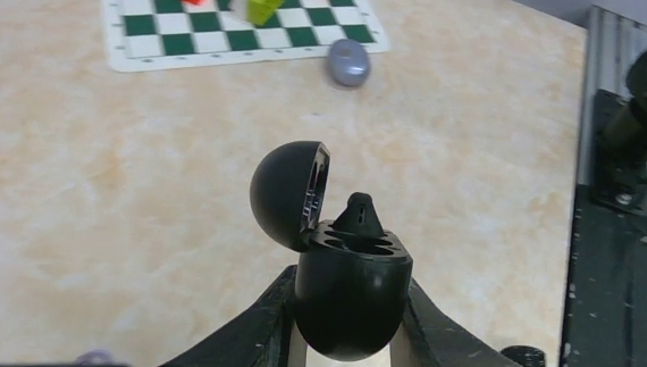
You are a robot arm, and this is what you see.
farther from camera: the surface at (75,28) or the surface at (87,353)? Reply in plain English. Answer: Probably the surface at (75,28).
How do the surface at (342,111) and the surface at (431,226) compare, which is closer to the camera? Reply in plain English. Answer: It looks like the surface at (431,226) is nearer.
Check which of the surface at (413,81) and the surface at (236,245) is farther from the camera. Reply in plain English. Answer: The surface at (413,81) is deeper.
